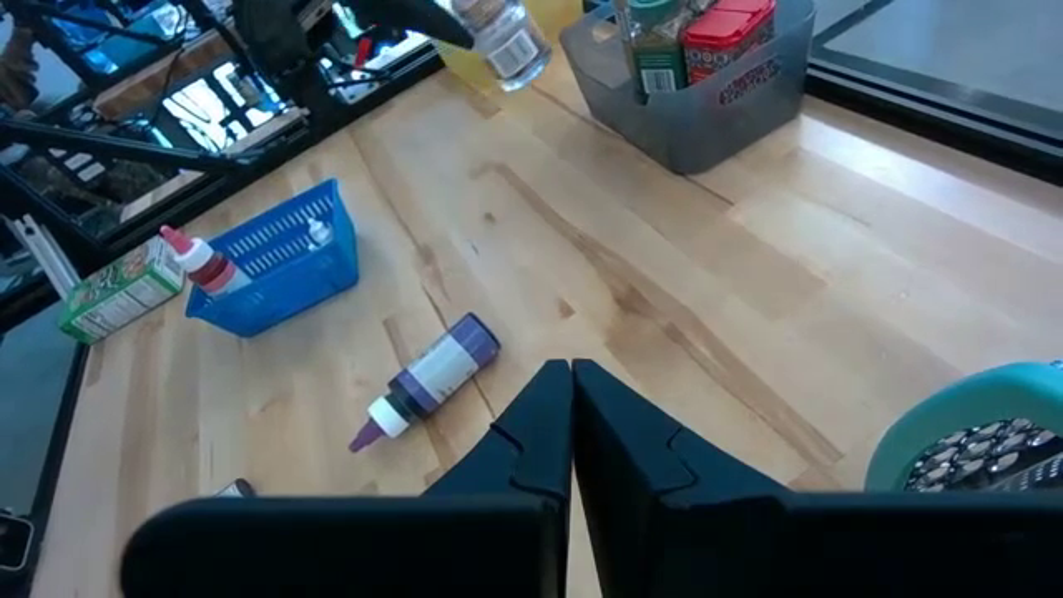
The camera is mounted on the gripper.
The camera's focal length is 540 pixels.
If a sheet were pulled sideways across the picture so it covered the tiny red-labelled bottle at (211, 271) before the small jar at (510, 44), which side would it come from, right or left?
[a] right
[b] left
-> [b] left
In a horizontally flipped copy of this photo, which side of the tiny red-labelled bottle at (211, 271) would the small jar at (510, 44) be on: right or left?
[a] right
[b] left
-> [b] left
